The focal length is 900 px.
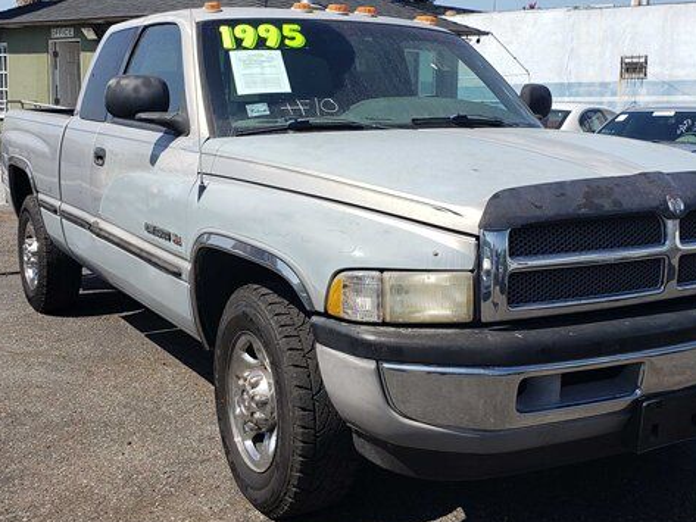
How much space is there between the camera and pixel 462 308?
2.66m

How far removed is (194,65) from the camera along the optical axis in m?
4.00

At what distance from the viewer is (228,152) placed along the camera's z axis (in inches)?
140

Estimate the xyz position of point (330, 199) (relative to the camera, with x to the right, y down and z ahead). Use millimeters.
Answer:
(-58, -204, 2951)

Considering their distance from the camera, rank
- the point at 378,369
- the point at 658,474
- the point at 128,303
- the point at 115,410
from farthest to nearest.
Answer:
the point at 128,303 → the point at 115,410 → the point at 658,474 → the point at 378,369

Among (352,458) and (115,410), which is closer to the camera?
(352,458)

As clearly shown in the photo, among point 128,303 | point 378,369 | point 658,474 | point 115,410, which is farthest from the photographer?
point 128,303

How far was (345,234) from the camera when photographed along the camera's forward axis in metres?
2.81

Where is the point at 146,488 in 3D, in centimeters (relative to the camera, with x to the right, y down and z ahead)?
(-80, 91, 364)

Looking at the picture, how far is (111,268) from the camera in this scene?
485 centimetres

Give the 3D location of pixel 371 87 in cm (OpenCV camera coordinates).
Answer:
(11, -79, 405)

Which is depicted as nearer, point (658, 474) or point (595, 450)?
point (595, 450)

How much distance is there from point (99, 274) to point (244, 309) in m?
2.23

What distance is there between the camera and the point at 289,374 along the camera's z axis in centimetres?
298

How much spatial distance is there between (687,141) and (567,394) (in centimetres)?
979

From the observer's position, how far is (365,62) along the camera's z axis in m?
4.15

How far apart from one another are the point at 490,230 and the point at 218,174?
1.38 meters

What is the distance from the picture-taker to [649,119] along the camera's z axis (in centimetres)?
1224

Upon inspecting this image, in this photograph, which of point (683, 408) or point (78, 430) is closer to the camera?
point (683, 408)

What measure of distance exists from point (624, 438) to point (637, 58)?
21.4 meters

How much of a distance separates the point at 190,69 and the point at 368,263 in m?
1.76

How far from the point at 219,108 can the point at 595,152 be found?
1.59 metres

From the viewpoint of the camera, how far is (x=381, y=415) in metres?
2.70
